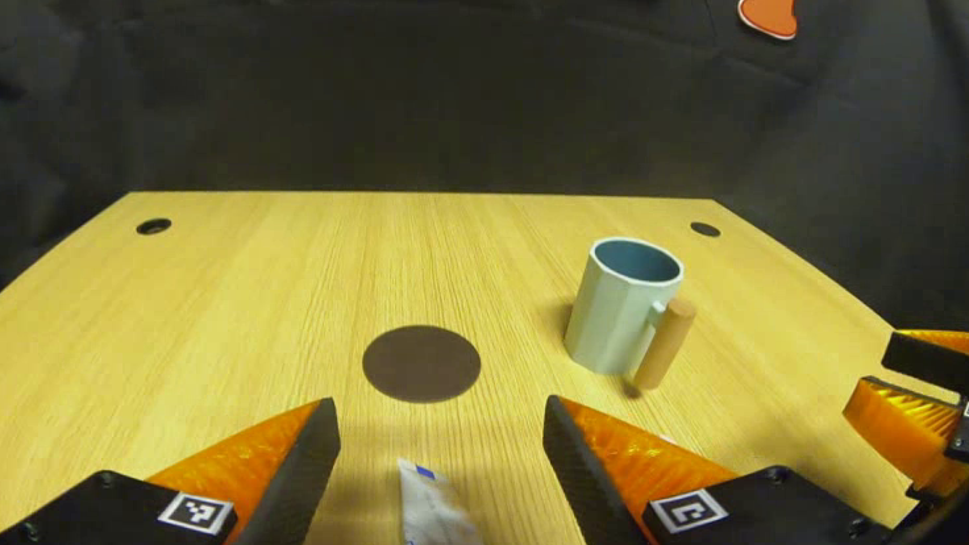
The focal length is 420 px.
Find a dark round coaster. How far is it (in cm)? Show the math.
Pixel: (423, 363)
Opposite edges: (362, 364), (481, 364)
Apparent size = 481 − 362 = 119 px
Real size ≈ 9.6 cm
Distance = focal length × real size / apparent size = 420 × 9.6 / 119 = 33.9 cm
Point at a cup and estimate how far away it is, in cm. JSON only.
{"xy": [623, 306], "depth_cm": 27.6}
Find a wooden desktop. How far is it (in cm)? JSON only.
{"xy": [228, 308], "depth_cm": 36.2}
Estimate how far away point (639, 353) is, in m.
0.289
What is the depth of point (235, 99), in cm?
55.2
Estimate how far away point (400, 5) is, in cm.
50.1
